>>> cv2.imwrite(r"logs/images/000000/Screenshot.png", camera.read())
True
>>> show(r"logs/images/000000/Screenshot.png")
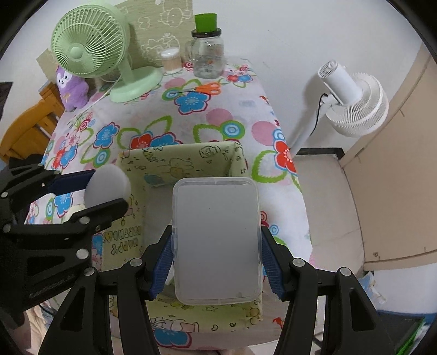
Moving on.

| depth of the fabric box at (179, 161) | 19.9 cm |
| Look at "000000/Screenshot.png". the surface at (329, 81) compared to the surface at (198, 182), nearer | the surface at (198, 182) |
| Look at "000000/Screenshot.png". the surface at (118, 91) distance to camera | 36.6 cm |
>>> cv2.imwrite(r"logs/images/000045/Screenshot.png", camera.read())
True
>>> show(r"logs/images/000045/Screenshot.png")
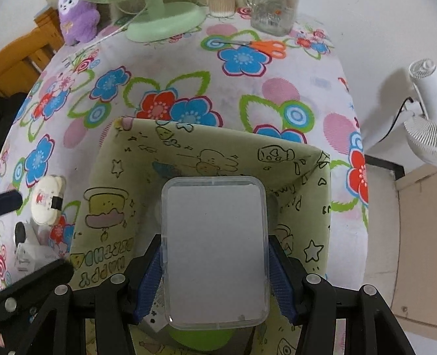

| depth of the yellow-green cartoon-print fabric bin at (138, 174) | 16.6 cm |
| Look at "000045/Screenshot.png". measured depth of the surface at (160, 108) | 24.9 cm |
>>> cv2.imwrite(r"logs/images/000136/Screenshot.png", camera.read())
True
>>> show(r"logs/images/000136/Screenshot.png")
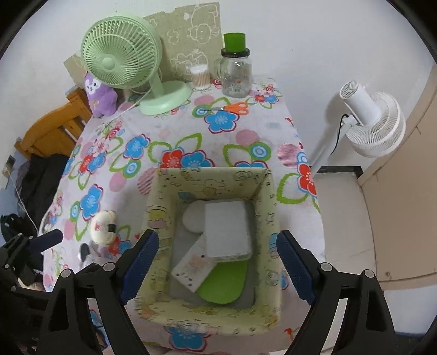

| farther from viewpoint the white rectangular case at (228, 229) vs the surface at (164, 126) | the surface at (164, 126) |
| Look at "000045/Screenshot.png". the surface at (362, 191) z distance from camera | 20.3 cm |
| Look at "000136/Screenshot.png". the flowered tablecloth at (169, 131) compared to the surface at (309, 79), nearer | the flowered tablecloth at (169, 131) |
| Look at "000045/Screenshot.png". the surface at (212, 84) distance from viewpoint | 25.9 cm |
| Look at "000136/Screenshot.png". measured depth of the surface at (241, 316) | 15.8 cm |
